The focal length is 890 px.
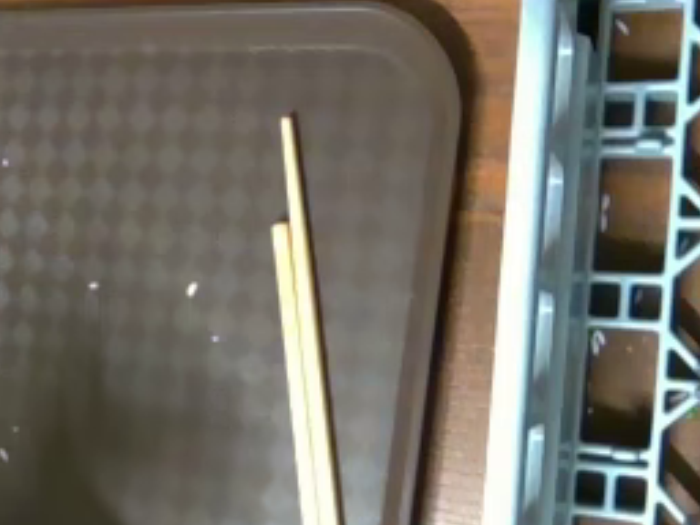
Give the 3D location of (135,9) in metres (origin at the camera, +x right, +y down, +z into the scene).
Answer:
(-0.099, -0.115, 0.411)

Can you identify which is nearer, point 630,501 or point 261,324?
point 630,501

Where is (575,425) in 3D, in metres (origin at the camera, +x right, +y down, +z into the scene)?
(0.079, 0.058, 0.316)

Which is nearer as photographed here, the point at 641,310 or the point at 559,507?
the point at 559,507

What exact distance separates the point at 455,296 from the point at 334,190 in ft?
0.220

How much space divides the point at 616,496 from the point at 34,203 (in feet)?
0.960

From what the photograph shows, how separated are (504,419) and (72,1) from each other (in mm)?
309

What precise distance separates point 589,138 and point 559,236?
0.054 meters

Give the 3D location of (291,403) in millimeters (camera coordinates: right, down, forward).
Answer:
(-25, 59, 369)

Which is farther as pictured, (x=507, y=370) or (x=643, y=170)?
(x=643, y=170)

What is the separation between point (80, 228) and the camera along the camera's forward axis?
0.415m

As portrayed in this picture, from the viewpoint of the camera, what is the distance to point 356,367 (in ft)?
1.188

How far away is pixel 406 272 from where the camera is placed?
14.15 inches

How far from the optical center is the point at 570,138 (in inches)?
11.23

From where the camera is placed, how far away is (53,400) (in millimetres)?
410

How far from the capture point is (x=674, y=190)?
316 millimetres

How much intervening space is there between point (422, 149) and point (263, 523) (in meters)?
0.169

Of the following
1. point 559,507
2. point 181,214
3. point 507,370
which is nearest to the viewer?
point 507,370

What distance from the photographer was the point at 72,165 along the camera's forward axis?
41.9 centimetres

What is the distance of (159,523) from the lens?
385 mm

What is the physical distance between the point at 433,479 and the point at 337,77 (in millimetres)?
169

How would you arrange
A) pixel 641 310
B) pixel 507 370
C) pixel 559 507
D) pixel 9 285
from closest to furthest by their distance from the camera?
pixel 507 370 < pixel 559 507 < pixel 641 310 < pixel 9 285

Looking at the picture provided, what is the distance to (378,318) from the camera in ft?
1.185
